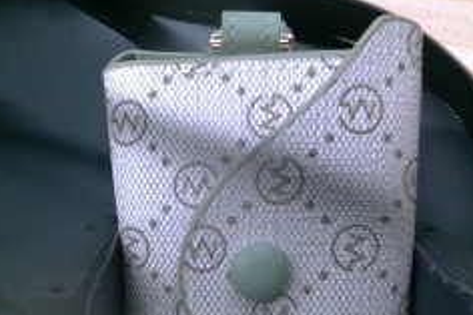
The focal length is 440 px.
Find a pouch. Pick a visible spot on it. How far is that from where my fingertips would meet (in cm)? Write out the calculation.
Where the fingertips would meet: pixel (250, 243), depth ≈ 11.2 cm
Pouch: pixel (263, 239), depth ≈ 7.7 cm
Forward = object depth - fingertip depth = 7.7 - 11.2 = -3.5 cm
Right of the fingertips ≈ 0.0 cm
Down from the fingertips ≈ -0.3 cm
Distance = sqrt(forward^2 + right^2 + down^2) = sqrt((-3.5)^2 + 0.0^2 + (-0.3)^2) = 3.5 cm
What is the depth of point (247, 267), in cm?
7.7
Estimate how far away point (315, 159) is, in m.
0.074
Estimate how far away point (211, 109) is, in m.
0.076
